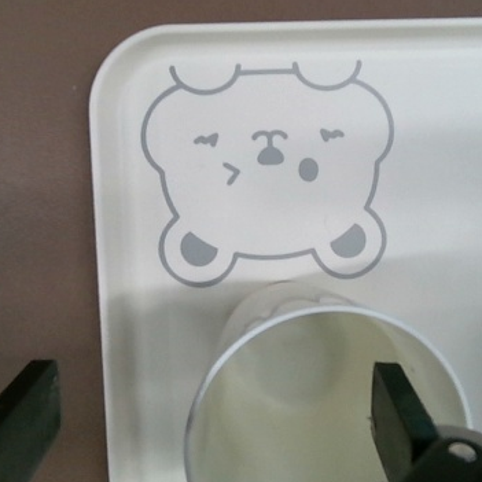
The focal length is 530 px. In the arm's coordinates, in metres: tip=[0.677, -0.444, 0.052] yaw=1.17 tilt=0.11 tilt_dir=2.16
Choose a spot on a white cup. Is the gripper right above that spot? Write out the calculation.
White cup: pixel (279, 438)
Where the gripper would land: (215, 348)
Gap right in the picture ≈ 0.025 m
Gap up in the picture ≈ -0.041 m
Picture right, in the arm's axes = (cos(yaw), sin(yaw)) = (cos(1.17), sin(1.17)) = (0.390, 0.921)
Picture up, in the arm's axes = (-sin(yaw), cos(yaw)) = (-0.921, 0.390)
Move = gap right × picture right + gap up × picture up = 0.025 × (0.390, 0.921) + (-0.041) × (-0.921, 0.390) = (0.048, 0.007) m
Goal = tip + move = (0.677, -0.444) + (0.048, 0.007) = (0.725, -0.437) m
Distance to move = √(0.048² + 0.007²) = 0.049 m
Lined up (within 0.02 m)? 0.049 ≥ 0.02, so no
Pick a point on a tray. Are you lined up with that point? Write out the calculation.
Tray: pixel (471, 177)
Where the gripper would land: (215, 348)
Gap right in the picture ≈ 0.109 m
Gap up in the picture ≈ 0.066 m
Picture right, in the arm's axes = (cos(yaw), sin(yaw)) = (cos(1.17), sin(1.17)) = (0.390, 0.921)
Picture up, in the arm's axes = (-sin(yaw), cos(yaw)) = (-0.921, 0.390)
Move = gap right × picture right + gap up × picture up = 0.109 × (0.390, 0.921) + 0.066 × (-0.921, 0.390) = (-0.018, 0.126) m
Goal = tip + move = (0.677, -0.444) + (-0.018, 0.126) = (0.659, -0.318) m
Distance to move = √((-0.018)² + 0.126²) = 0.127 m
Lined up (within 0.02 m)? 0.127 ≥ 0.02, so no
